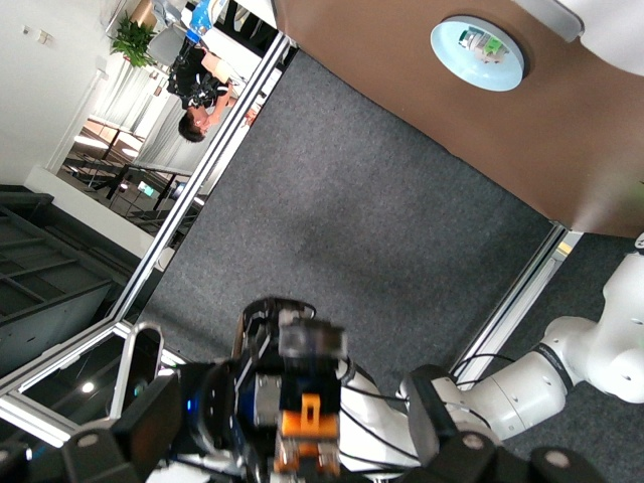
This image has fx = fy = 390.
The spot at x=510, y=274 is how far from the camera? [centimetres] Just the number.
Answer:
147.6
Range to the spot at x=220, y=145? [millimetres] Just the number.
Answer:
1310
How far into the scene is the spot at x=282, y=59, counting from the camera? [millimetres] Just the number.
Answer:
1347
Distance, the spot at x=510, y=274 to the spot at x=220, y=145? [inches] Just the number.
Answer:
45.7
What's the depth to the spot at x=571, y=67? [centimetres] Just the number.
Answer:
60.3
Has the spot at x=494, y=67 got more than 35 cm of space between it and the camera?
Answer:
Yes.
